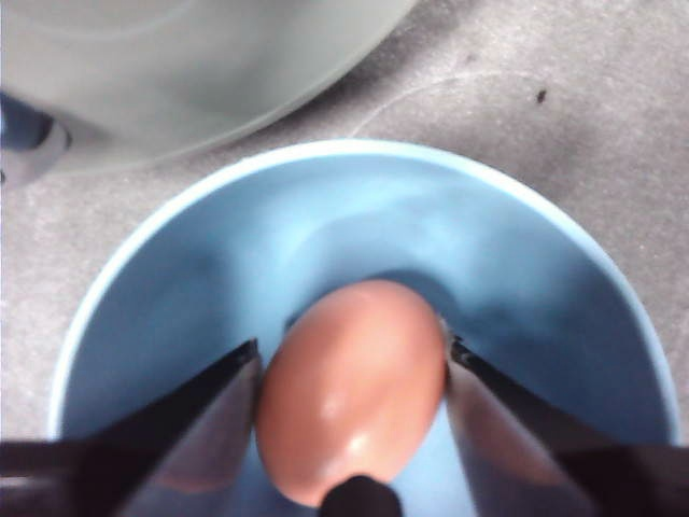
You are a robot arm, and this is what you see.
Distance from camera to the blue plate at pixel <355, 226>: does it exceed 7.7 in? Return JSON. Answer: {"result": false}
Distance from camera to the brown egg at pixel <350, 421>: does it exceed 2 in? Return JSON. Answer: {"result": true}
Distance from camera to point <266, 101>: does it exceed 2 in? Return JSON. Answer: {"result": true}
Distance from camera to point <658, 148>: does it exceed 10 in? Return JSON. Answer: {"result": false}
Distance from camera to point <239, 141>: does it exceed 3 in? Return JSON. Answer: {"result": true}
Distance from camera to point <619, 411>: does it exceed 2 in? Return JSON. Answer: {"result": true}
